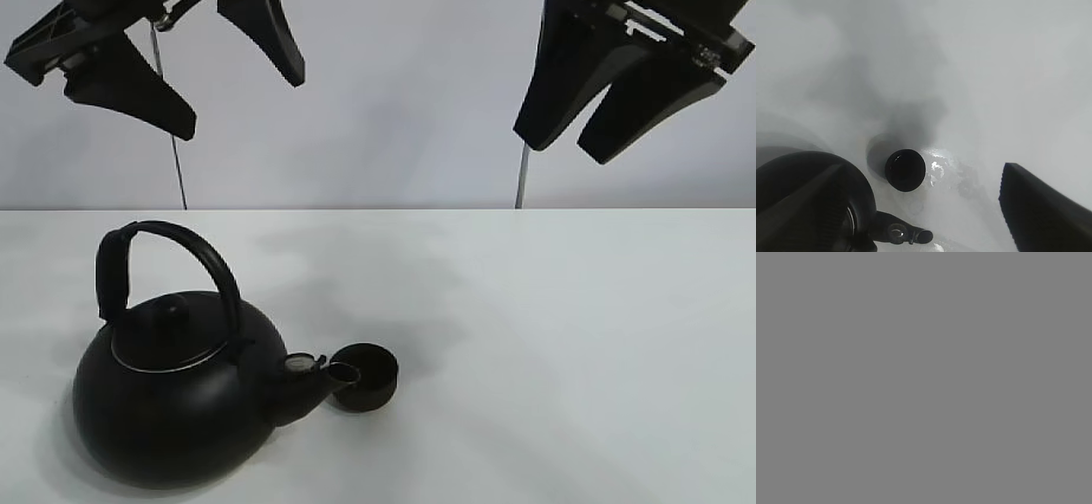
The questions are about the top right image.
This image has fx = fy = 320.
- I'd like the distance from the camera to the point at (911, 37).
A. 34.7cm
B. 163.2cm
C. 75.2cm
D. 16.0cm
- A
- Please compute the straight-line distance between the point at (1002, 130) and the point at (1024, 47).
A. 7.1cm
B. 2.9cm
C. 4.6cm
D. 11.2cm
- D
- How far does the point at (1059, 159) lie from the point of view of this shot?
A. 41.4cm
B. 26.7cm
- A
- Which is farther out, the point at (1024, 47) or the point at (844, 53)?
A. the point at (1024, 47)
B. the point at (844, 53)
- A
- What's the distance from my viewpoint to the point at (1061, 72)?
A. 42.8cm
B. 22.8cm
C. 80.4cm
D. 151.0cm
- A
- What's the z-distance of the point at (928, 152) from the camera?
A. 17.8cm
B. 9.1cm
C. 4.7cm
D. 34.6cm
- D
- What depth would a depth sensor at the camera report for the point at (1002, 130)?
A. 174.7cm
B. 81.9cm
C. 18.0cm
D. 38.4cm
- D
